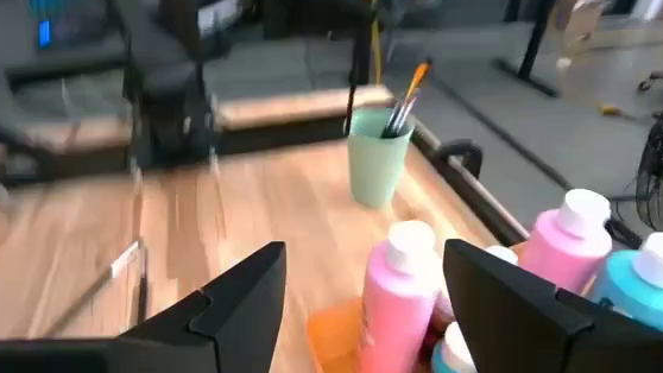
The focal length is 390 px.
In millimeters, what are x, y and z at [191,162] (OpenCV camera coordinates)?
(-205, -36, 568)

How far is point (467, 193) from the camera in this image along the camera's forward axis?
1.686ft

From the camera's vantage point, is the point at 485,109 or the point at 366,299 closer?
the point at 366,299

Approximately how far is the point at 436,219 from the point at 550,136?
7.384ft

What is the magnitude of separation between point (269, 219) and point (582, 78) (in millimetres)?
3469

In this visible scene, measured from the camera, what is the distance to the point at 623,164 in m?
2.10

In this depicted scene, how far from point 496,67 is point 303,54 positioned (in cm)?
167.6

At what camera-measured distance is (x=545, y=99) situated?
276.5 cm

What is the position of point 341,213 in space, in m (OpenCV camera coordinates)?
(0.013, 0.034, 0.492)

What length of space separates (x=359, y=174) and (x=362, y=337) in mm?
229

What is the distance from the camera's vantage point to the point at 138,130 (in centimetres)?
57.6

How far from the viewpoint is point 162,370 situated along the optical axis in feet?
0.14

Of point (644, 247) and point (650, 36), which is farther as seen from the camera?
point (650, 36)

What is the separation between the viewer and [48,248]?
1.436ft

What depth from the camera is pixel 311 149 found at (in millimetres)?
612

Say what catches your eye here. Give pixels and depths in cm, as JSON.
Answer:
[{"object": "mint-green cup", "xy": [378, 153], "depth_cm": 44.2}]

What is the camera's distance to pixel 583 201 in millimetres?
258

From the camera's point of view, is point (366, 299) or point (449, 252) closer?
point (449, 252)
